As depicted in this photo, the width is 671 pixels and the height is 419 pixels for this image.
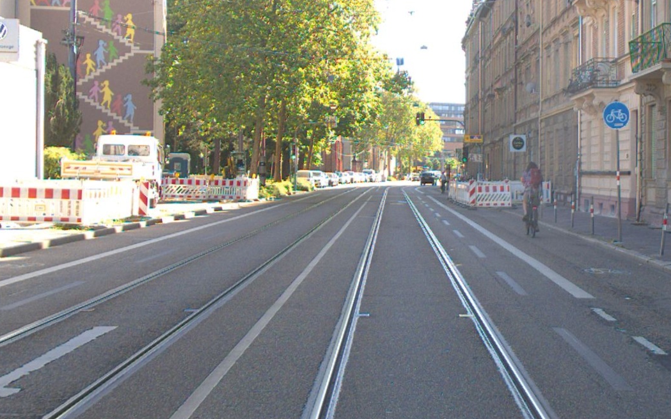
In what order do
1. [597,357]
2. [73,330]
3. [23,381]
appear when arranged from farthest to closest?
[73,330] > [597,357] > [23,381]

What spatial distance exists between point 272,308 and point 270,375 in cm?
378

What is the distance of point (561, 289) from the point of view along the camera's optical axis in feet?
46.1

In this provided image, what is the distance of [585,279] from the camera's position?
1554 cm

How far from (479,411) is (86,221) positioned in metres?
21.7

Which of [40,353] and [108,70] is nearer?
[40,353]

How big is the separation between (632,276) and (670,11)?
14317 mm

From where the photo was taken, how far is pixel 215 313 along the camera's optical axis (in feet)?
37.2

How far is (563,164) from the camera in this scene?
45811mm

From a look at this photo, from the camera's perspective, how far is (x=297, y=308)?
1187 cm

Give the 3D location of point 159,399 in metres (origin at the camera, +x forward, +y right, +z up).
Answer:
(7.08, -1.17, -1.21)

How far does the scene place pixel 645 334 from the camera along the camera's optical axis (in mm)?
10064

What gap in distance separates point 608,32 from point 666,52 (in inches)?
423

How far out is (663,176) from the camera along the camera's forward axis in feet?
94.0

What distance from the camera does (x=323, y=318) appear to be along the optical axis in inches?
435

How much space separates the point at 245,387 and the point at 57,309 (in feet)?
16.4

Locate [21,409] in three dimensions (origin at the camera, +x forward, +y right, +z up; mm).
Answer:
(6836, -2005, -1214)

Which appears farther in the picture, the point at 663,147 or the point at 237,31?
the point at 237,31

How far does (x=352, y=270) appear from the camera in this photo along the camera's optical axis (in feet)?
54.1

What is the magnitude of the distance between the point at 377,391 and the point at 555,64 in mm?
42506

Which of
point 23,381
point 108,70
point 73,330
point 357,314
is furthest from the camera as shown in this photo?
point 108,70

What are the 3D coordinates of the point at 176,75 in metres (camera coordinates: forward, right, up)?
(54.31, -8.25, 6.64)

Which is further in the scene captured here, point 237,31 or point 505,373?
point 237,31
